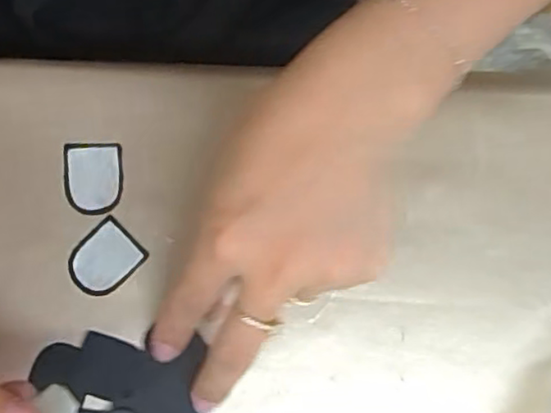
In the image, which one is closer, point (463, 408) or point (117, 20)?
point (463, 408)

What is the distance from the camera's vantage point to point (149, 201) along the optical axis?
1.013 ft

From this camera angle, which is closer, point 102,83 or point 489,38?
point 489,38

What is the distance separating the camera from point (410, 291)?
31.4cm

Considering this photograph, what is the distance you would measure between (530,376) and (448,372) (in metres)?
0.039

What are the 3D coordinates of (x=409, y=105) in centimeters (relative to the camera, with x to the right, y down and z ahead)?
(4.9, -3.8, 25.8)

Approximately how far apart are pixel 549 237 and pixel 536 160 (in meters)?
0.038

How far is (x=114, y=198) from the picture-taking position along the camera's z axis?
0.303 m

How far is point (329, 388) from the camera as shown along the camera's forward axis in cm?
30.1

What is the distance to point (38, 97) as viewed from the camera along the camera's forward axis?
30.7cm

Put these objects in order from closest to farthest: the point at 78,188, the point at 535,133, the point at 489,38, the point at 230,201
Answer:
the point at 230,201
the point at 489,38
the point at 78,188
the point at 535,133

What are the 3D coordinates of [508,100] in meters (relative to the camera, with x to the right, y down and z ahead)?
(0.113, -0.051, 0.343)

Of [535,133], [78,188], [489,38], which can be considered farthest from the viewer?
[535,133]

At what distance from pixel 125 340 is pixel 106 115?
0.110 m

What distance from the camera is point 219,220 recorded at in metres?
0.239

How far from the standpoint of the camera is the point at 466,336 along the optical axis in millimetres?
315

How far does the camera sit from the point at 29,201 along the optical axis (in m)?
0.300

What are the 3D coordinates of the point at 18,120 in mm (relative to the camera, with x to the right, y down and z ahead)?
(-124, -42, 304)

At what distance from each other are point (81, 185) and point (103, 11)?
155 millimetres

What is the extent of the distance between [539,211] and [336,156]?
0.135m

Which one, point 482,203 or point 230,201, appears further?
point 482,203

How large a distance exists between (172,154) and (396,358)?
14.4cm

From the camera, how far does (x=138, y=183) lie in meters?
0.310
